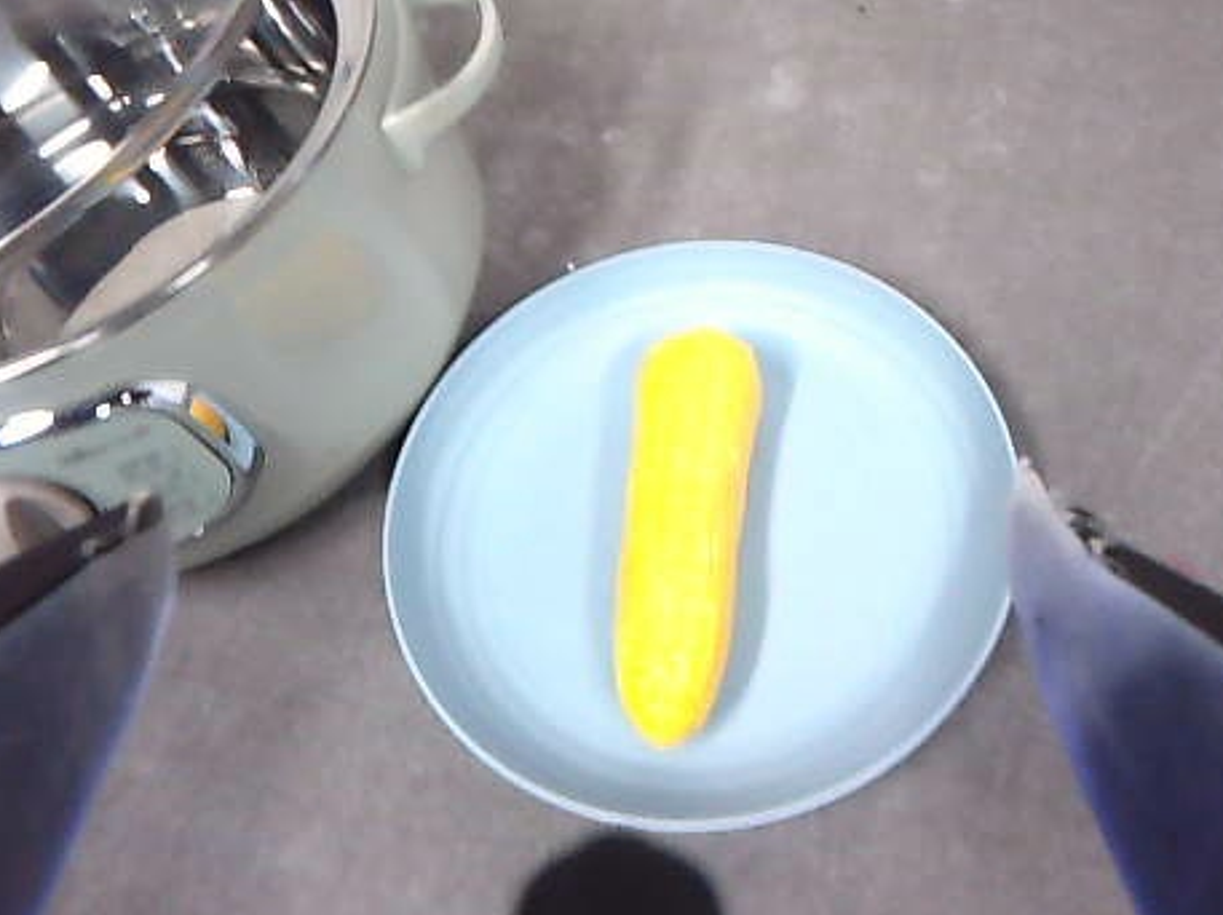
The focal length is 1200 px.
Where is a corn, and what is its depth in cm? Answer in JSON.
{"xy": [686, 525], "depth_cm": 36.2}
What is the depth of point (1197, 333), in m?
0.408
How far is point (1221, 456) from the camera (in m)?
0.380
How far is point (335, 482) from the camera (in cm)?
40.9
